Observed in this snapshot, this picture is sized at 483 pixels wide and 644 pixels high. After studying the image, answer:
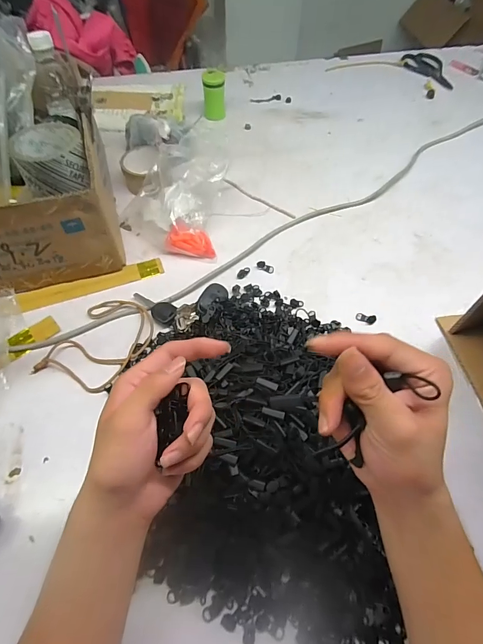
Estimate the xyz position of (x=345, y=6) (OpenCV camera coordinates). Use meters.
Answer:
(0.623, -1.886, 2.137)

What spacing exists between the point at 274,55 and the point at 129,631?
2522 millimetres

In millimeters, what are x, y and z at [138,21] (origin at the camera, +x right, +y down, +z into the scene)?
(-450, -1316, 1565)

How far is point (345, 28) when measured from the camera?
2.205 meters

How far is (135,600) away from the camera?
33.8 cm

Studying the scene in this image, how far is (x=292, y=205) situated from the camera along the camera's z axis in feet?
2.111

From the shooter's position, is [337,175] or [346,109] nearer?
[337,175]

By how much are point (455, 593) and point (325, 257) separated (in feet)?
1.466

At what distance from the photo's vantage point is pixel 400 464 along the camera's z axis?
0.202m

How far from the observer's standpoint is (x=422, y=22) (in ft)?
6.633

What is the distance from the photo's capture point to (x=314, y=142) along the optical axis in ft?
2.470

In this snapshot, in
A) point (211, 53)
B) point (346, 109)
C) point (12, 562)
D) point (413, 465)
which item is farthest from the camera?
point (211, 53)

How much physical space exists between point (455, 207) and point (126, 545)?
2.303 feet

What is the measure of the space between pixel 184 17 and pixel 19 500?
1.904 meters

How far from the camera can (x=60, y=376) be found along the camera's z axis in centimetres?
46.3

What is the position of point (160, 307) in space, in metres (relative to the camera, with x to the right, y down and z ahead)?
(-0.115, -0.021, 0.512)

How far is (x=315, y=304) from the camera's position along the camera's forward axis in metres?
0.529

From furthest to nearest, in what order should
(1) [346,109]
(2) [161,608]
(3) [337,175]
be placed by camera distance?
(1) [346,109]
(3) [337,175]
(2) [161,608]

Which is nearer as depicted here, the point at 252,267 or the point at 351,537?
the point at 351,537

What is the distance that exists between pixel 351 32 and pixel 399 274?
242.9 cm

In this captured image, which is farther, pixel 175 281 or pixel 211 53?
pixel 211 53

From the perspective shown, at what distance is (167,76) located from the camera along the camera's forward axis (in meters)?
0.948

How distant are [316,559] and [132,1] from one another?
82.14 inches
